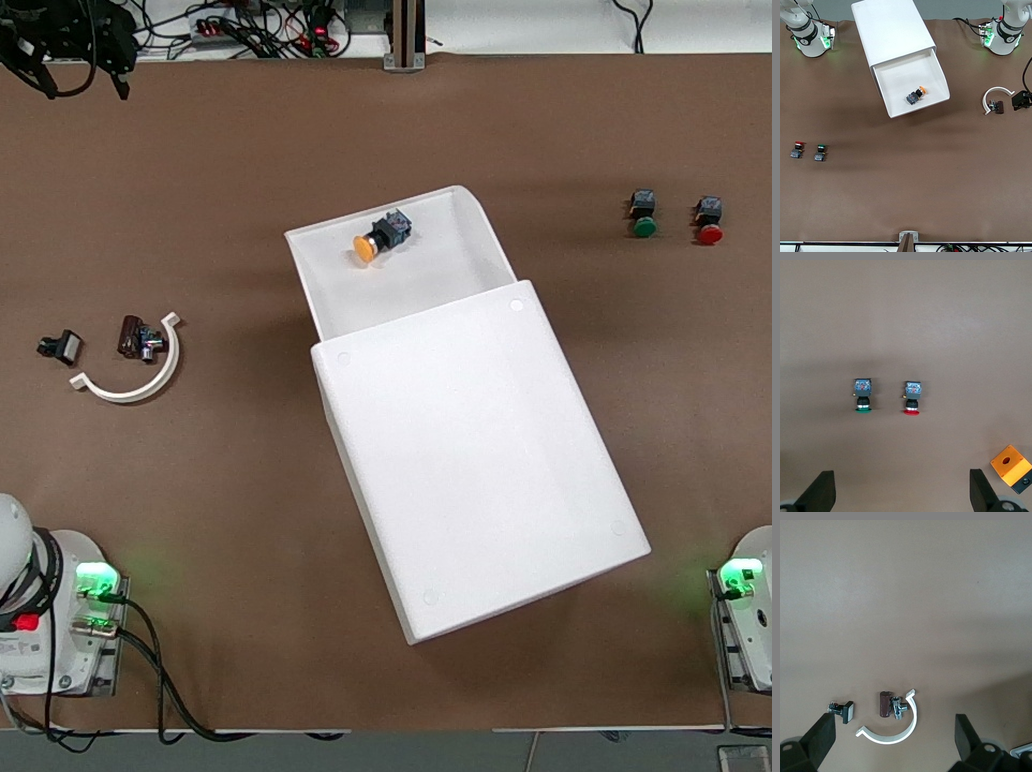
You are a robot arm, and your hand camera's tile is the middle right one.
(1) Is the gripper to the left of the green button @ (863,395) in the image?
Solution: No.
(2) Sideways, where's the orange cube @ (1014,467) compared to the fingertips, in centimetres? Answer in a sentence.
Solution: Compared with the fingertips, the orange cube @ (1014,467) sits off to the side by 23.7 centimetres to the right.
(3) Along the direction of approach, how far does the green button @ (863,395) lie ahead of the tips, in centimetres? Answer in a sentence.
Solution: Along the tool axis, the green button @ (863,395) sits beyond the tool tip by 36.2 centimetres.
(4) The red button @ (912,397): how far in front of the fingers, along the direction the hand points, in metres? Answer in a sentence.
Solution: In the pointing direction, the distance still to close between the jaws and the red button @ (912,397) is 0.369 metres.
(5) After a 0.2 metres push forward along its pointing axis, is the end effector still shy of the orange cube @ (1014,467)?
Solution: Yes.
